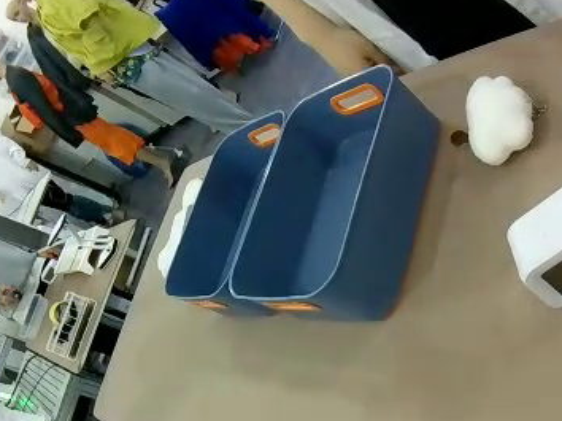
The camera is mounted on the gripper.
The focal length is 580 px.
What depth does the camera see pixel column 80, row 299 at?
203 cm, roughly.
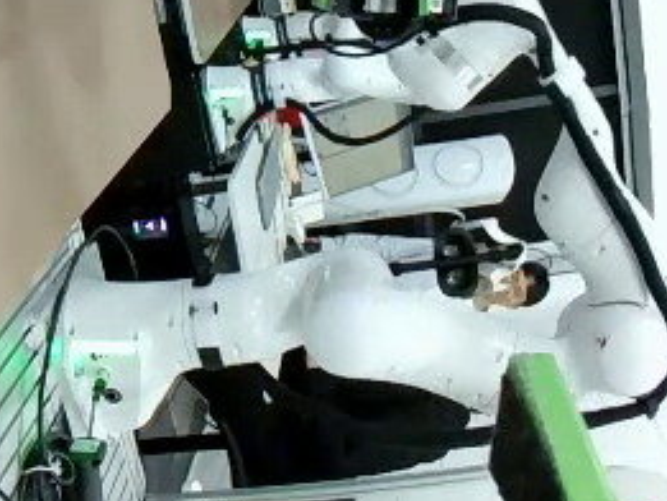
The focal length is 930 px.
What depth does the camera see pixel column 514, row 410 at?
14 cm, roughly.
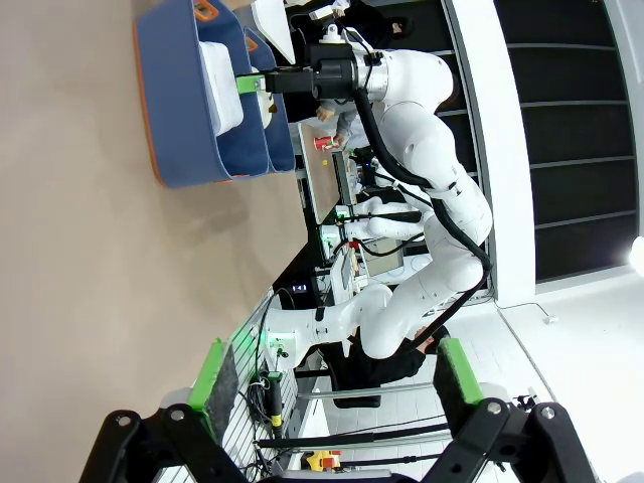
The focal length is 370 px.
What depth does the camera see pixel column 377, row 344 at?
97 cm, roughly.
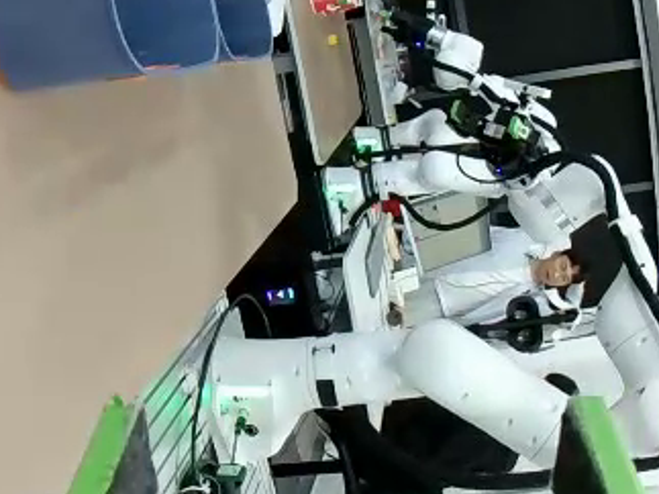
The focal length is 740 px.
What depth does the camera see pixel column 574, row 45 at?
406 cm, roughly.
